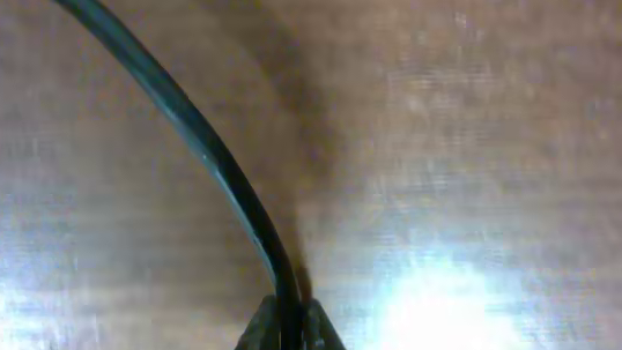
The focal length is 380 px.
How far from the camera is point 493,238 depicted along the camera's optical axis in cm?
9.6

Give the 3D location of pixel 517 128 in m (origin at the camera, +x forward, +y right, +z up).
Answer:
(0.090, 0.048, 0.011)

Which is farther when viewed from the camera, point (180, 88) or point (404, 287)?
point (404, 287)

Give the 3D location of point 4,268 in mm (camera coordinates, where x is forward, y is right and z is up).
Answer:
(94, -81, -25)

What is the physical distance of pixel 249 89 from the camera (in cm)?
8.6

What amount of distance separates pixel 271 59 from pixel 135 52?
2.9 cm

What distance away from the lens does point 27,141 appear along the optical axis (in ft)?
0.286

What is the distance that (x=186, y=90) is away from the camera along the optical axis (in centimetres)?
8.6

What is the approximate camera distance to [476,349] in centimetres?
10.3

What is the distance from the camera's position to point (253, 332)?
72 mm

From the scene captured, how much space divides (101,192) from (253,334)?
2.06 inches

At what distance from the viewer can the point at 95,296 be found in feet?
0.317

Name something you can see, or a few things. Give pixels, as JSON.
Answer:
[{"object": "black cable", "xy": [198, 146]}]

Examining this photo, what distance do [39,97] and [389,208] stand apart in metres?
0.087

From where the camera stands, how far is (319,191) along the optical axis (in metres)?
0.092

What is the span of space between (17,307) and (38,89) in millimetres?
59

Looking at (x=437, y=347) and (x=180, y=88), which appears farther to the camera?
(x=437, y=347)
